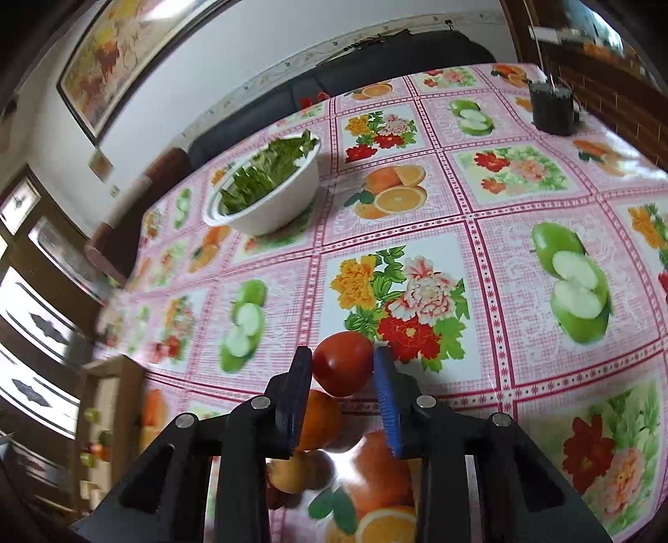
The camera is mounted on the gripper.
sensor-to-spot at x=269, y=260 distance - 9.2 inches.
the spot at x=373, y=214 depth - 8.3 inches.
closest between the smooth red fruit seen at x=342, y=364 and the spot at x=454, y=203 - The smooth red fruit seen at x=342, y=364.
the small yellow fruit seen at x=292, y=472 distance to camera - 4.1 inches.
